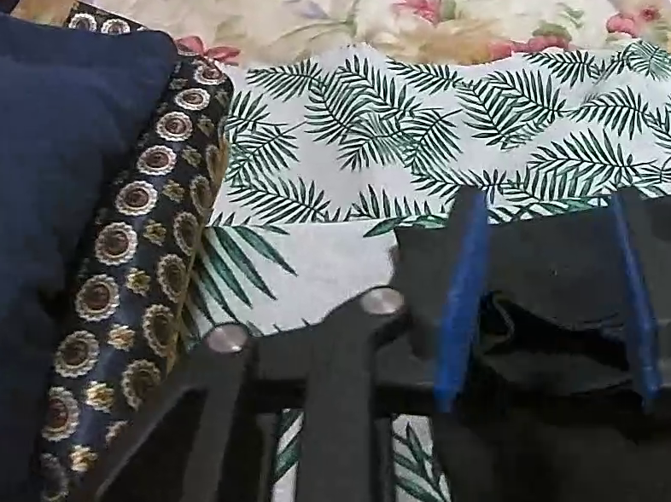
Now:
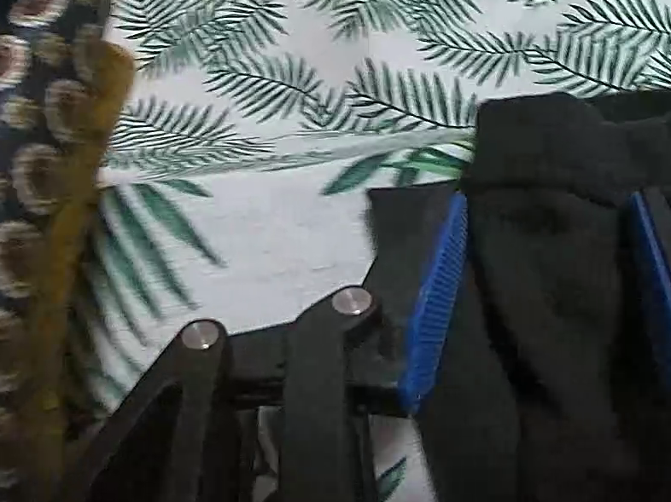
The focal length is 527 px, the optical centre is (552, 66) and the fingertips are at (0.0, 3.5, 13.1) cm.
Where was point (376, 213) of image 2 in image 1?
[401, 249]
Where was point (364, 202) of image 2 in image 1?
[393, 240]
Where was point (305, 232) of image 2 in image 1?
[348, 259]
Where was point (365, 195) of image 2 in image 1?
[394, 236]
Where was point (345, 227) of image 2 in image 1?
[378, 258]
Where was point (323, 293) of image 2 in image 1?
[351, 294]
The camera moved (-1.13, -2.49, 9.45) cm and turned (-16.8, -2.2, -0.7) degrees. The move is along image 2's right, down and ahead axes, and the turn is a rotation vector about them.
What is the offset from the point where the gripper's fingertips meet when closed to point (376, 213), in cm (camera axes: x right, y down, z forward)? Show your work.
In image 1: (401, 249)
Lens distortion: too large to triangulate
Depth ≈ 12.7 cm
Right of the camera ≈ -4.6 cm
Down from the camera ≈ 3.8 cm
From the fingertips = (right, down, depth) - fingertips = (-4.6, 3.8, 12.7) - (0.0, 3.5, 13.1) = (-4.6, 0.3, -0.4) cm
Would closing now pinch that exact spot? maybe
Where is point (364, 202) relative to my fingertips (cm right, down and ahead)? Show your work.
In image 1: (393, 240)
Lens distortion: too large to triangulate
Depth ≈ 13.0 cm
Right of the camera ≈ -5.0 cm
Down from the camera ≈ 3.6 cm
From the fingertips = (right, down, depth) - fingertips = (-5.0, 3.6, 13.0) - (0.0, 3.5, 13.1) = (-5.0, 0.1, -0.1) cm
Would closing now pinch that exact spot? maybe
